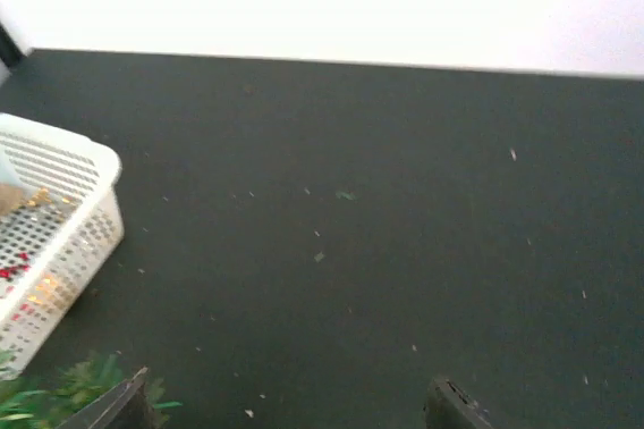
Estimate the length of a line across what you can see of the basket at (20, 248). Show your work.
True size: about 27.0 cm
Edges: (20, 118), (20, 370)
Size in the image = 370 - 118 = 252 px
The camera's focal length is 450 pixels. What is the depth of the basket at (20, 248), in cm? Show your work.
Distance from the camera = focal length * true size / size in the image = 450 * 27.0 / 252 = 48.2 cm
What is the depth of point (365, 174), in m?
0.50
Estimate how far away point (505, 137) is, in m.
0.49
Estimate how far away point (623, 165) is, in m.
0.45
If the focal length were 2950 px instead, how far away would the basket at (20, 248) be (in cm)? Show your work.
Distance from the camera = focal length * true size / size in the image = 2950 * 27.0 / 252 = 316.1 cm
